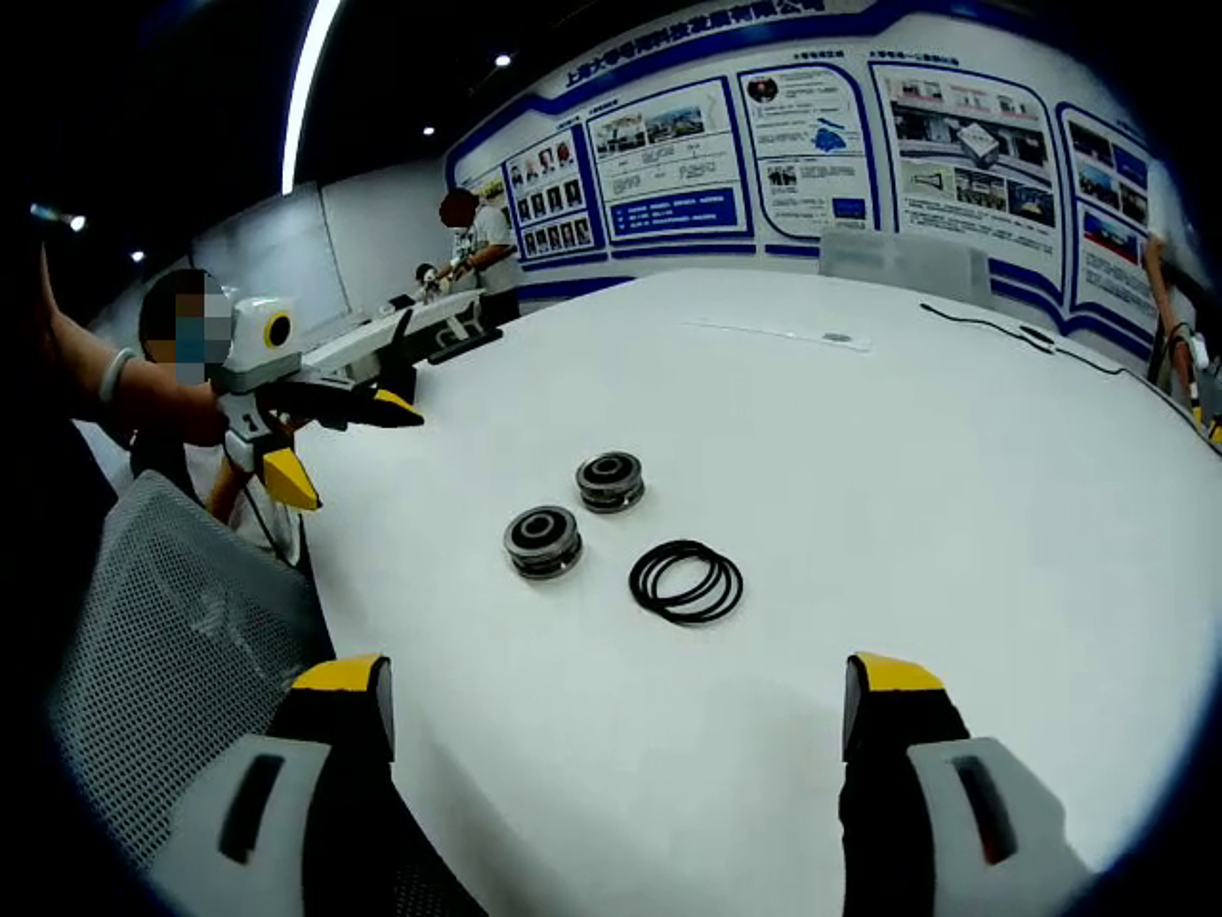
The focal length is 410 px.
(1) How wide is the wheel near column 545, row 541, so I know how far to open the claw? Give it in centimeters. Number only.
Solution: 3.8
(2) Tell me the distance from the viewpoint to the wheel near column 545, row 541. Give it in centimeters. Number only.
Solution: 20.7
